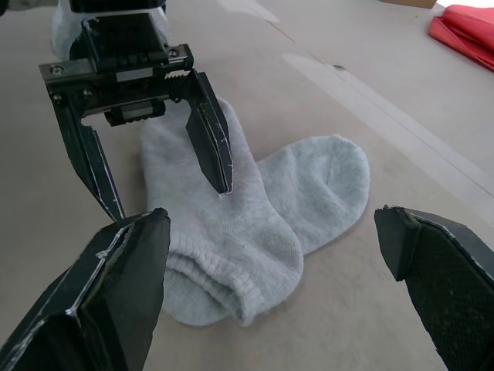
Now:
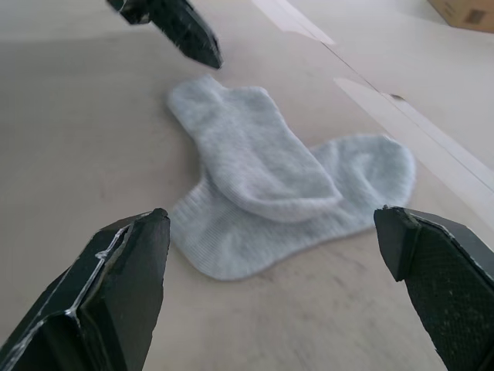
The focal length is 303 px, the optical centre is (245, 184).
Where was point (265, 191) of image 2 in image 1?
hidden
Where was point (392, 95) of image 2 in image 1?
[334, 66]
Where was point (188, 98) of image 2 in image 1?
hidden
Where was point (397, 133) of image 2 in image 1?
[341, 98]
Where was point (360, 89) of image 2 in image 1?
[305, 62]
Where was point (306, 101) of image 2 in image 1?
[258, 76]
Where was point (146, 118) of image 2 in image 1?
hidden
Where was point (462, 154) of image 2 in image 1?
[396, 112]
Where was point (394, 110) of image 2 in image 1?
[337, 78]
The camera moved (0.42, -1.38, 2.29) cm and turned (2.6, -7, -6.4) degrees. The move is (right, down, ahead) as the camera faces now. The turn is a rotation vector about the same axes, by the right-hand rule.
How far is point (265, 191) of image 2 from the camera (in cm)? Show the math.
Same point in image 1: hidden, so can't triangulate
Depth by eye ~ 20.3 cm
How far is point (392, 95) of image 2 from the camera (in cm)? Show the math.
Same point in image 1: (334, 66)
Lens distortion: small
Without the rotation = (334, 66) rotated by (-2.6, 7, 6.4) degrees = (387, 89)
Parallax in y = 89 - 95 = -6 px, too small to triangulate
Depth by eye ~ 31.6 cm
